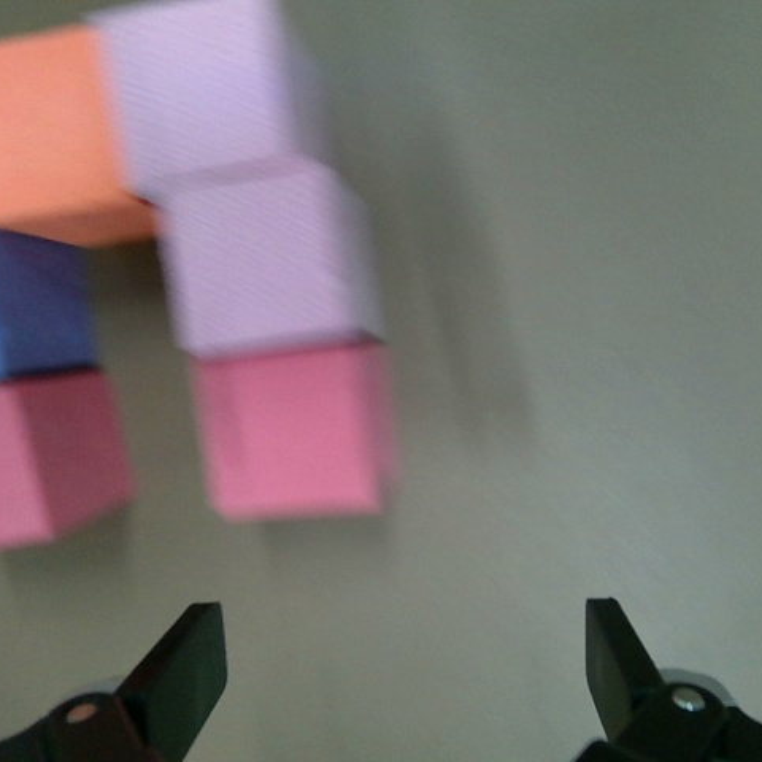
Which object has less sideways clearance from the picture's left border, the lilac block seen at 264,253 or the light-blue cube seen at 10,289?
the light-blue cube
Project the centers of the lilac block seen at 264,253 and the light-blue cube seen at 10,289 onto the image's horizontal axis. Which end of the resulting interval, left or right, comes from the light-blue cube seen at 10,289?
left
If a gradient fades the image to black at its bottom edge, which of the orange block seen at 38,143 or the light-blue cube seen at 10,289 would be dimmed more?
the light-blue cube
Which of the light-blue cube seen at 10,289 or the orange block seen at 38,143 has the larger y coordinate if y increases downward in the image?
the light-blue cube
For the end pink block seen at 32,464 to be deleted by the crop, which half of the frame should be trimmed off, right or left?
left
